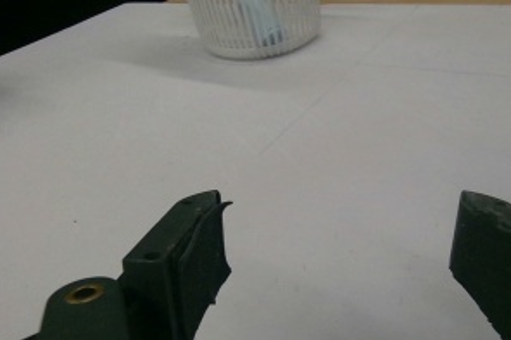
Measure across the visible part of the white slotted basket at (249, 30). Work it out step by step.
Physical size ≈ 11.5 cm
Edges: (197, 29), (318, 29)
Size in pixels = 318 - 197 = 121 px
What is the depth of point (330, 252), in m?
0.172
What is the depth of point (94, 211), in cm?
21.8
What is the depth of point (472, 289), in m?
0.097
